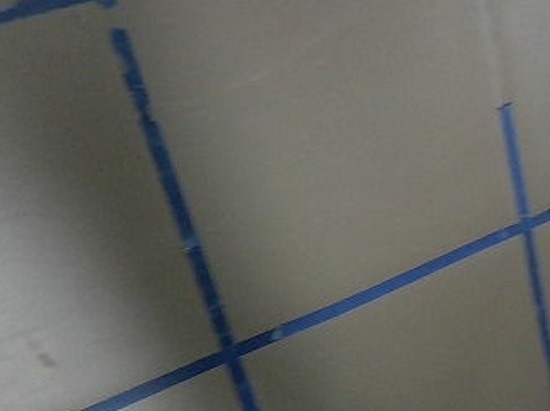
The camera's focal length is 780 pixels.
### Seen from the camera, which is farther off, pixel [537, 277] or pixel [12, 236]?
pixel [537, 277]

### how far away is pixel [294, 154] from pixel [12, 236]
0.170 m

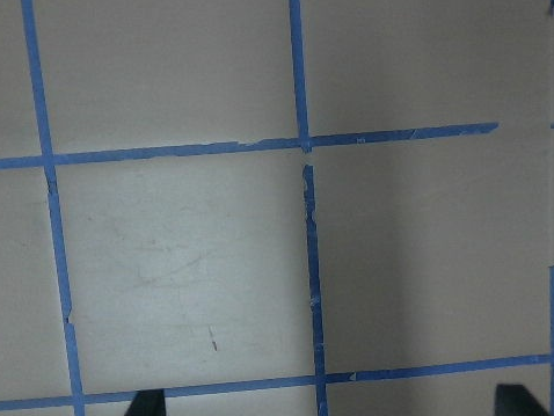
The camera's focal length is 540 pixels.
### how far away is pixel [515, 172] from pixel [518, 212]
0.040 m

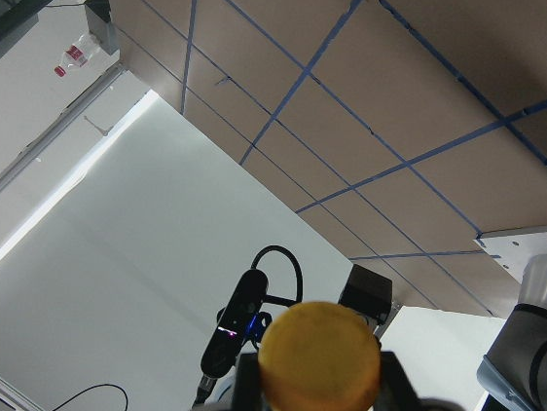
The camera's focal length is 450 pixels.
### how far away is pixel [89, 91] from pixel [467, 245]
1.229 m

